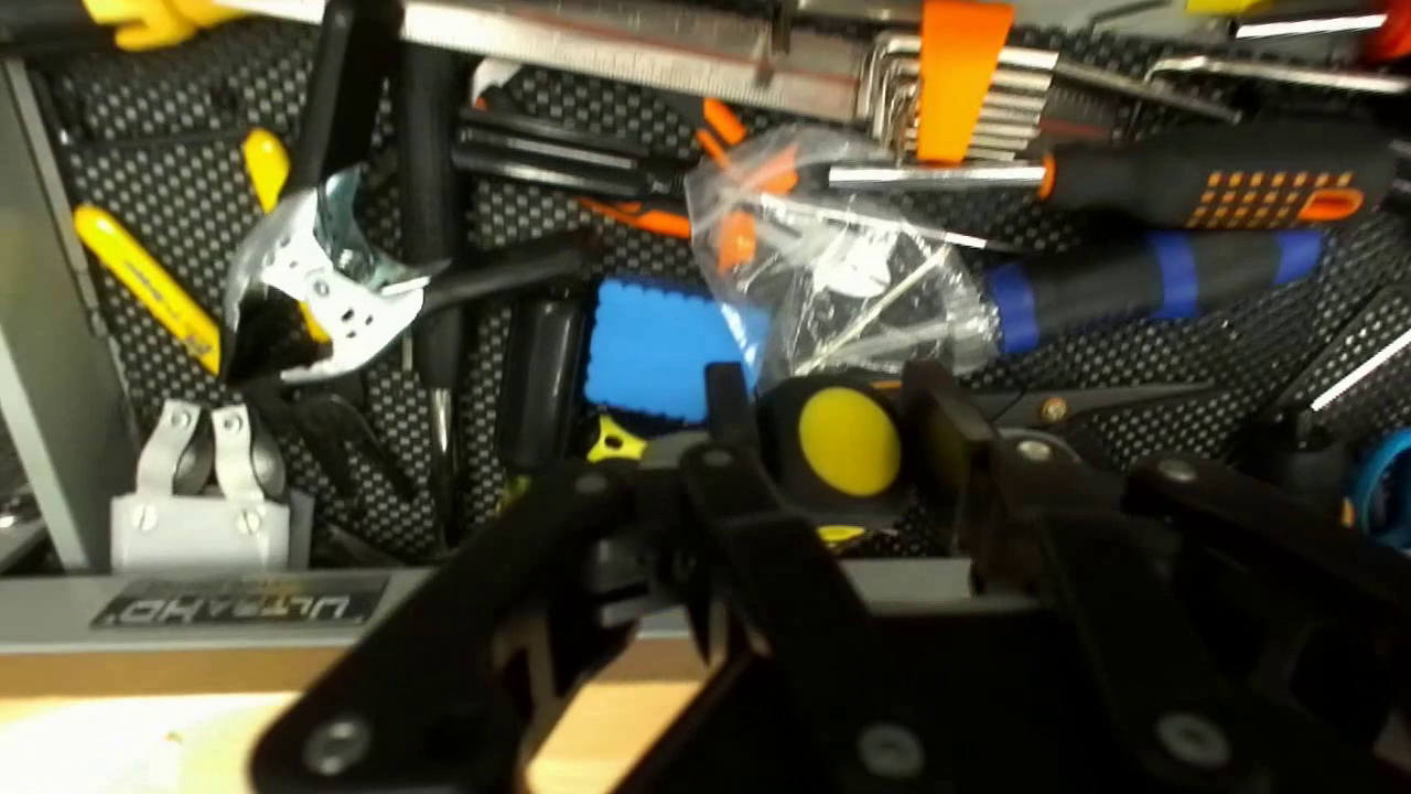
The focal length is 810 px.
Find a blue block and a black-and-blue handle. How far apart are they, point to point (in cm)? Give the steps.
Blue block: at (664, 334), depth: about 29.7 cm
Black-and-blue handle: at (1173, 274), depth: about 27.8 cm
Difference across the image: about 17.7 cm
Depth difference = 29.7 - 27.8 = 1.9 cm
Total distance = sqrt(difference across the image^2 + depth difference^2) = sqrt(17.7^2 + 1.9^2) = 17.8 cm
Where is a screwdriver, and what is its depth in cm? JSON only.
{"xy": [1275, 174], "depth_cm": 26.0}
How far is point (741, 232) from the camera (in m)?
0.276
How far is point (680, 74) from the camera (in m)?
0.261
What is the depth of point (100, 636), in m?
0.254
